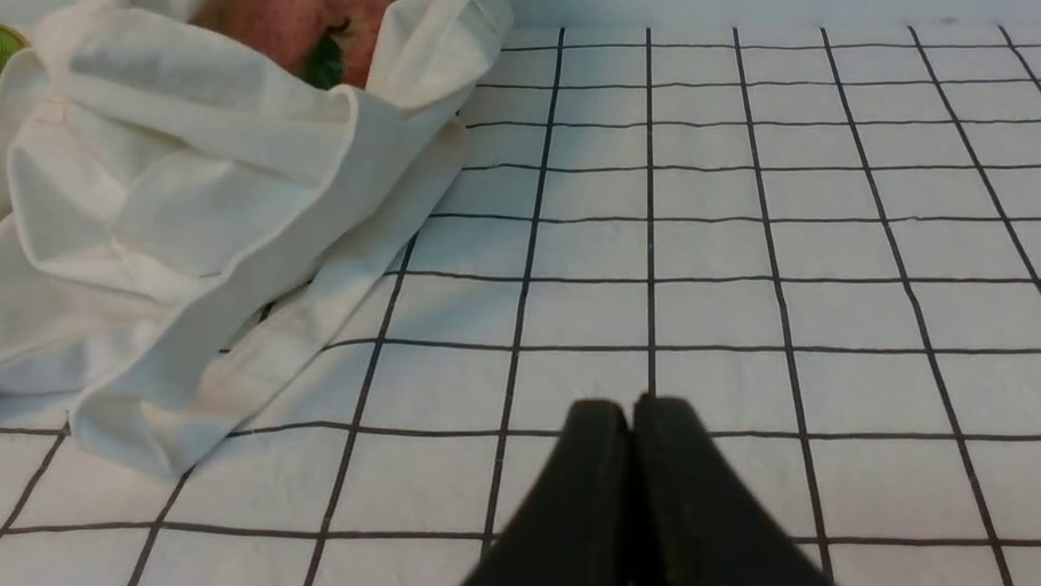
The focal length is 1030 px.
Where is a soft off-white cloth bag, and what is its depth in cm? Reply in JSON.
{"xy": [211, 181], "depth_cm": 37.4}
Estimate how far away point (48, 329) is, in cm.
37.1
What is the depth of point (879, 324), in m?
0.38
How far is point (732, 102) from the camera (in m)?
0.52
